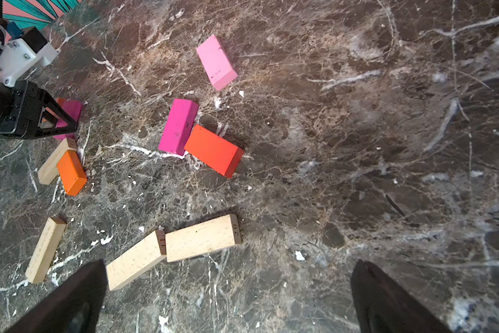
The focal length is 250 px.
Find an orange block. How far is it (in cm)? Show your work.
Pixel: (213, 149)
Endpoints: (205, 163), (220, 137)
Size in the image = √((220 − 205)² + (163 − 137)²) = 30 px
Actual size ≈ 2.9 cm
Distance = focal length × actual size / size in the image = 250 × 2.9 / 30 = 24.2 cm
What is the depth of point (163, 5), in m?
0.40
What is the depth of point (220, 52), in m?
0.29
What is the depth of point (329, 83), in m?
0.23
